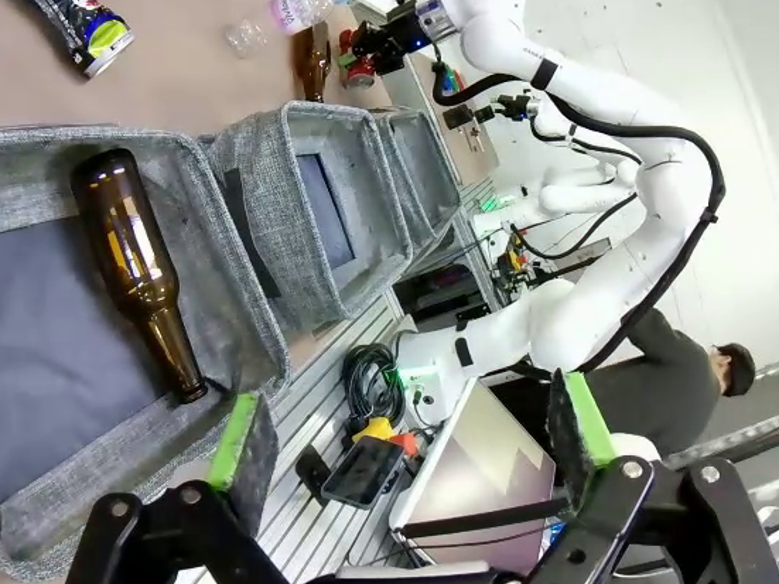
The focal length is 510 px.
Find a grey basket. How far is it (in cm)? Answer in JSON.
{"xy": [258, 152], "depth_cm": 45.4}
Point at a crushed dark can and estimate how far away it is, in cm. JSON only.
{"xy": [95, 33], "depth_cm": 34.9}
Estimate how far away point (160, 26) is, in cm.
49.2
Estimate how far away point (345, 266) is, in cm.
67.9
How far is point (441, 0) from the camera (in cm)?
80.4
